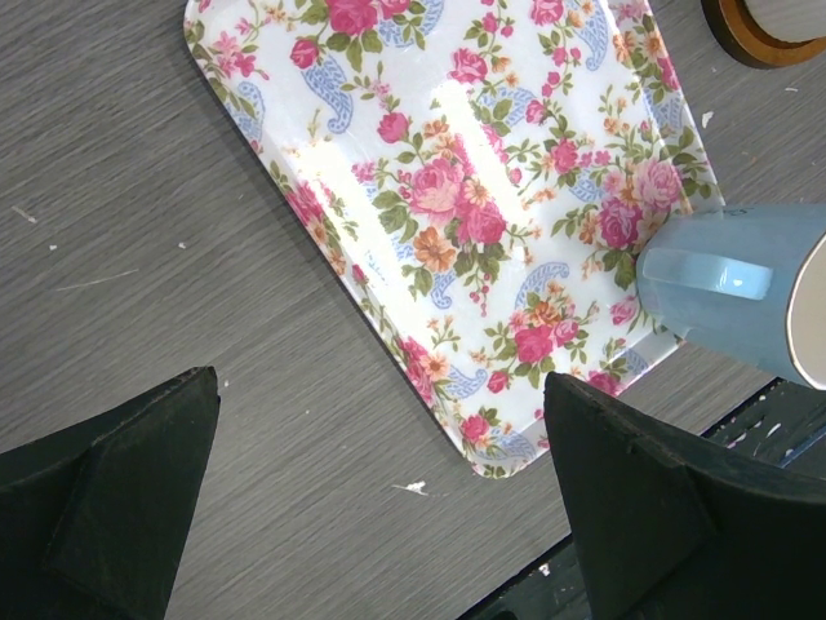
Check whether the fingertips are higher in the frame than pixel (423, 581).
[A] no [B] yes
[B]

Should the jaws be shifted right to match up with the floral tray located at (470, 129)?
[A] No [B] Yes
[B]

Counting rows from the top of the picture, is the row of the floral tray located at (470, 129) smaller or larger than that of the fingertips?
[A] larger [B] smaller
[B]

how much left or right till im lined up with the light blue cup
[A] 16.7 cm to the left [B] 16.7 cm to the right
[B]

